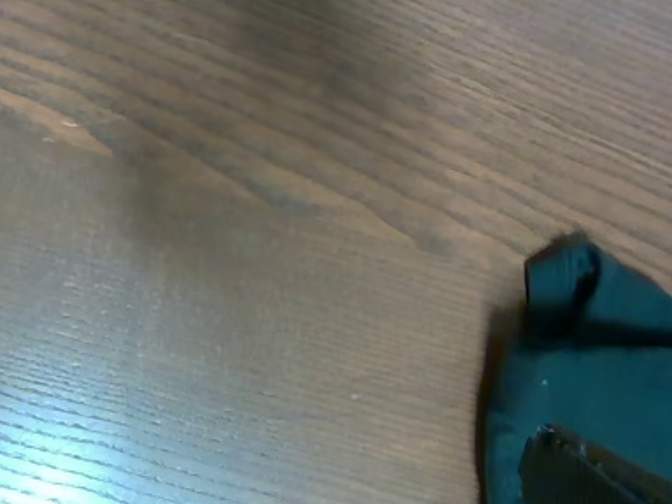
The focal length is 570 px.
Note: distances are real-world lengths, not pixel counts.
<question>how far away is pixel (486, 350) from pixel (490, 485)</question>
<answer>2.8 in.</answer>
<question>Is pixel (262, 180) nearer to the point the photo was taken from than pixel (46, 408)?</question>
<answer>Nope.</answer>
<question>What depth does the camera see pixel (393, 320) at?</question>
<answer>11.9 in.</answer>
<question>Please report the distance between the lens and pixel (262, 0).</question>
<answer>11.5 in.</answer>
<question>distance camera pixel (490, 485)</question>
<answer>12.3 in.</answer>
<question>depth from camera for pixel (250, 137)</question>
<answer>11.2 in.</answer>
